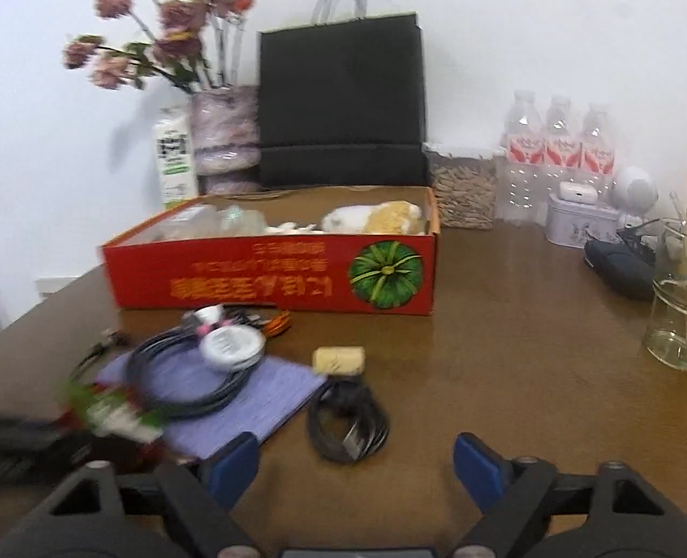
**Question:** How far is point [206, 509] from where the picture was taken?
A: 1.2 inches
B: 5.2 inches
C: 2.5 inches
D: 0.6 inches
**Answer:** C: 2.5 inches

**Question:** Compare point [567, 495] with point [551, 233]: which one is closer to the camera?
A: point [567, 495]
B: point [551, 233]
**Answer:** A: point [567, 495]

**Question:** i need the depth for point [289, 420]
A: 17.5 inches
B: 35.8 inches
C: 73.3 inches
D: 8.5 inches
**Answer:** D: 8.5 inches

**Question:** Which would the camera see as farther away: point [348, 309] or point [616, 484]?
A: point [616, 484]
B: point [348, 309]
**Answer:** B: point [348, 309]

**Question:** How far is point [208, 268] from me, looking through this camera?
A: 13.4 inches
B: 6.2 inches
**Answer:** A: 13.4 inches

